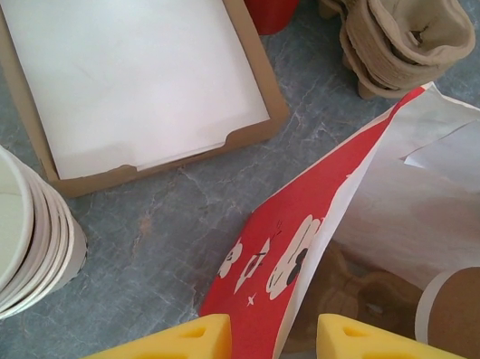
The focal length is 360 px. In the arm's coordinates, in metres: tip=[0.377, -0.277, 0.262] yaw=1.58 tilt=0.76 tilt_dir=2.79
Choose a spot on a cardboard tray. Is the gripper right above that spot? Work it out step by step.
Cardboard tray: at (256, 133)
Spot straight below the gripper: (263, 326)
Gap right in the picture ≈ 0.050 m
Gap up in the picture ≈ 0.153 m
Picture right, in the arm's axes = (cos(yaw), sin(yaw)) = (cos(1.58), sin(1.58)) = (-0.009, 1.000)
Picture up, in the arm's axes = (-sin(yaw), cos(yaw)) = (-1.000, -0.009)
Move = gap right × picture right + gap up × picture up = 0.050 × (-0.009, 1.000) + 0.153 × (-1.000, -0.009) = (-0.153, 0.049) m
Target = tip + move = (0.377, -0.277) + (-0.153, 0.049) = (0.224, -0.228) m
Distance to move = √((-0.153)² + 0.049²) = 0.161 m
Lined up (within 0.02 m)? 0.161 ≥ 0.02, so no
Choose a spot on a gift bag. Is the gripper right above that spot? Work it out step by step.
Gift bag: at (441, 187)
Spot straight below the gripper: (263, 326)
Gap right in the picture ≈ 0.100 m
Gap up in the picture ≈ 0.057 m
Picture right, in the arm's axes = (cos(yaw), sin(yaw)) = (cos(1.58), sin(1.58)) = (-0.009, 1.000)
Picture up, in the arm's axes = (-sin(yaw), cos(yaw)) = (-1.000, -0.009)
Move = gap right × picture right + gap up × picture up = 0.100 × (-0.009, 1.000) + 0.057 × (-1.000, -0.009) = (-0.058, 0.099) m
Target = tip + move = (0.377, -0.277) + (-0.058, 0.099) = (0.319, -0.178) m
Distance to move = √((-0.058)² + 0.099²) = 0.115 m
Lined up (within 0.02 m)? 0.115 ≥ 0.02, so no
